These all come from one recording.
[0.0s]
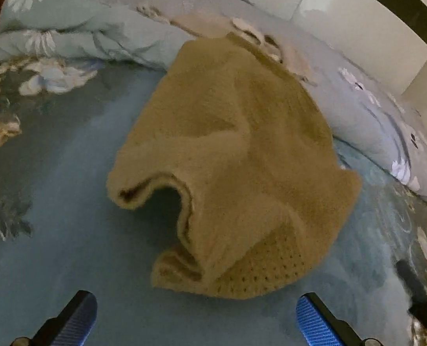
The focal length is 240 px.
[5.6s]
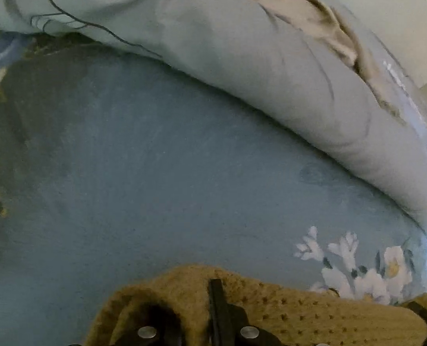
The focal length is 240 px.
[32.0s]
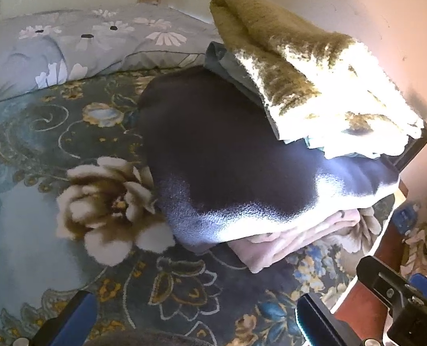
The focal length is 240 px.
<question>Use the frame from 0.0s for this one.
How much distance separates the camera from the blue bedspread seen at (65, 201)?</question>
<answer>22.5 cm</answer>
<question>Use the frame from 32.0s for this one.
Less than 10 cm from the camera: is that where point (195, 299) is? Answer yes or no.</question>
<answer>No</answer>
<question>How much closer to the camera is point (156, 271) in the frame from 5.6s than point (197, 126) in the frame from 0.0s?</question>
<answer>17.7 cm</answer>
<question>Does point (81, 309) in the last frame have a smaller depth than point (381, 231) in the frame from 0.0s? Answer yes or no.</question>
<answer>Yes</answer>
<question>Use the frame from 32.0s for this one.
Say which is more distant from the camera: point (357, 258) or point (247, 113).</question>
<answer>Point (357, 258)</answer>
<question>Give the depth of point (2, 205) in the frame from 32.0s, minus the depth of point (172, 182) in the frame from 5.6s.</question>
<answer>7.3 cm</answer>
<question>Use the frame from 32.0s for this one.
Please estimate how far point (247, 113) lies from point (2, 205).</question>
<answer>31.1 cm</answer>
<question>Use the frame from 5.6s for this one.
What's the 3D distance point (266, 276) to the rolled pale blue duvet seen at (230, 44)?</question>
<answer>16.2 cm</answer>
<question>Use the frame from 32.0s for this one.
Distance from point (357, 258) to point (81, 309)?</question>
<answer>44.7 cm</answer>
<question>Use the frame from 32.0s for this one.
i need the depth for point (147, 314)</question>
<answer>20.3 cm</answer>
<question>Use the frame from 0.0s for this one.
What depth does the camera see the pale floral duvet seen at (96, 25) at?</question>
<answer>39.7 cm</answer>
